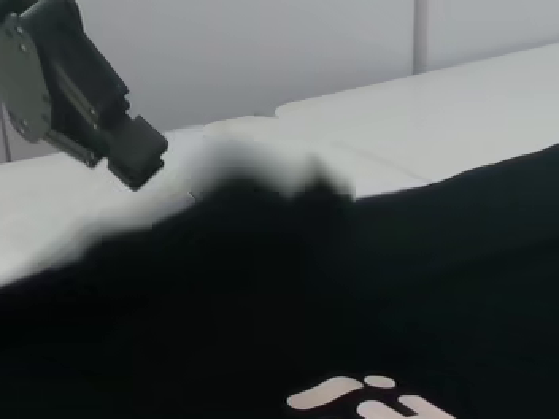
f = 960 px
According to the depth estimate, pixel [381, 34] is ninety-five centimetres from the camera.
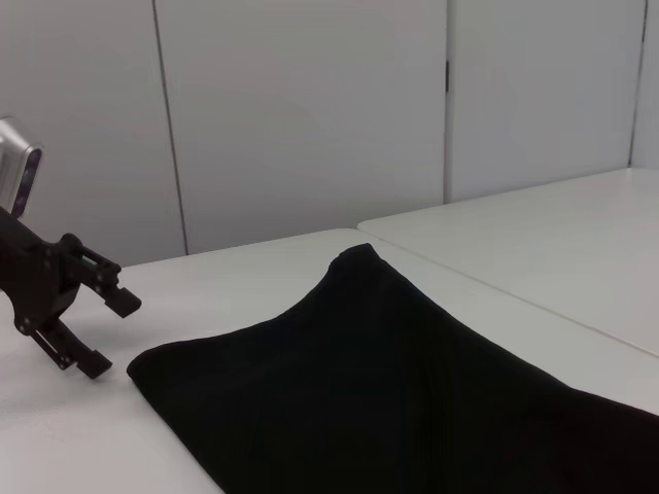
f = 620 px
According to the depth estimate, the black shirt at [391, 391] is forty-five centimetres from the camera.
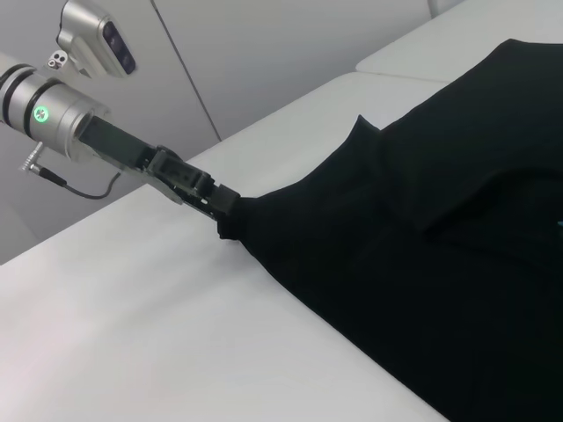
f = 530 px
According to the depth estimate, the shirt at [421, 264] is thirty-eight centimetres from the camera.
